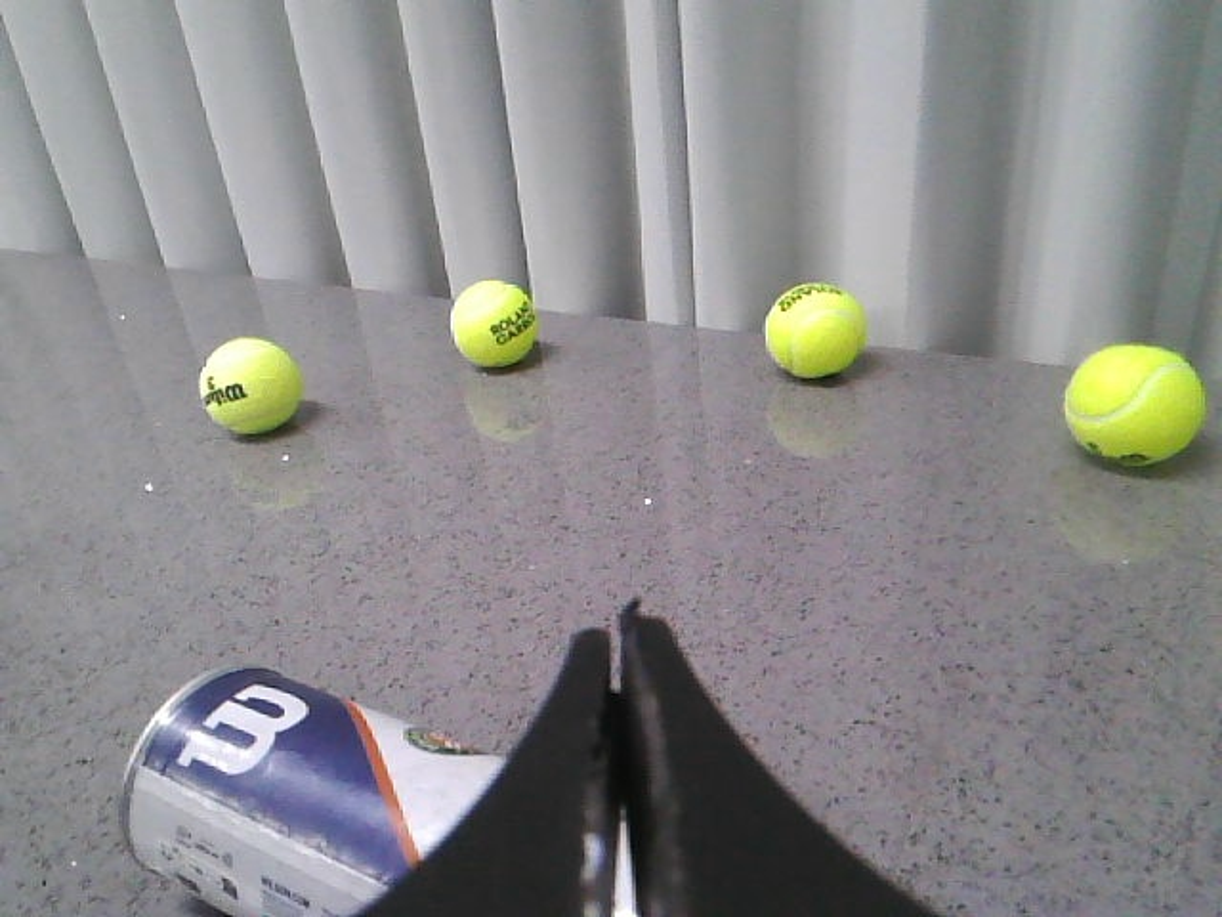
**Is it wrong to say that the whole tennis can seen at (281,797) sits left of the Wilson ball seen at (816,319) from the camera's point of view?
[A] yes
[B] no**
[B]

**Sweeping your eyes across the image from right to left, which do you reach first, the whole tennis can seen at (281,797) or the Wilson ball seen at (816,319)?
[A] the whole tennis can
[B] the Wilson ball**
[B]

**If depth is the z coordinate along the optical axis, pointing away from the lens, is the depth of the whole tennis can seen at (281,797) lower than that of the Wilson ball seen at (816,319)?
[A] no
[B] yes**
[B]

